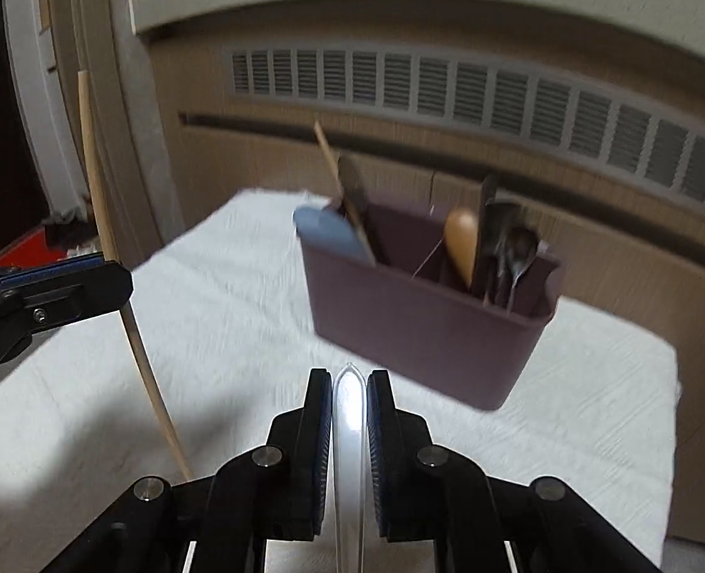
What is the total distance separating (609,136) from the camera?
26.0cm

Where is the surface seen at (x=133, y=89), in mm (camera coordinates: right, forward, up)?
(-367, 512, 330)

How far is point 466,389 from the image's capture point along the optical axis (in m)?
0.275

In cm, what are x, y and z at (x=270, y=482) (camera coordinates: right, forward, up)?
(-1.7, 7.2, -4.1)

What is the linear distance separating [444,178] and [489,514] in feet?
1.208

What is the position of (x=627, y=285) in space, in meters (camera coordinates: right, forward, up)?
(0.279, 0.320, -0.001)

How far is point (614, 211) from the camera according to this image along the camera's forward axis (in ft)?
0.977

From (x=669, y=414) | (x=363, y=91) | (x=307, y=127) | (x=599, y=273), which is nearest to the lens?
(x=669, y=414)

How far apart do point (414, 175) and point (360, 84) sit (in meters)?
0.114

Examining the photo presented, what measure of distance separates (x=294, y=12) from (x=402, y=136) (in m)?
0.191

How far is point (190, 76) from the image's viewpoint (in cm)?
49.1

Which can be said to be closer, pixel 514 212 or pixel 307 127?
pixel 514 212

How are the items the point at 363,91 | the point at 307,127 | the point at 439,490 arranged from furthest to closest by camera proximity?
the point at 307,127
the point at 363,91
the point at 439,490

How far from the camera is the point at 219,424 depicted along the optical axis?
27.5 centimetres

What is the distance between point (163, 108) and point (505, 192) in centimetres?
56.9

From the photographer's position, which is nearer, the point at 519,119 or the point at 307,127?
the point at 519,119

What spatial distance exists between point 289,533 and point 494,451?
0.768ft

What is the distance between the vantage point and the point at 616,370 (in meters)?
0.294

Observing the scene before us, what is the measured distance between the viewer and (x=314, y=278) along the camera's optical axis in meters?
0.297

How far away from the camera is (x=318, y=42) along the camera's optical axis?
0.360 meters

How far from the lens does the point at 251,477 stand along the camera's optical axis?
0.230 feet

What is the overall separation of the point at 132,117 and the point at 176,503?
26.28 inches

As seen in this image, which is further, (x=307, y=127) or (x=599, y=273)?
(x=307, y=127)
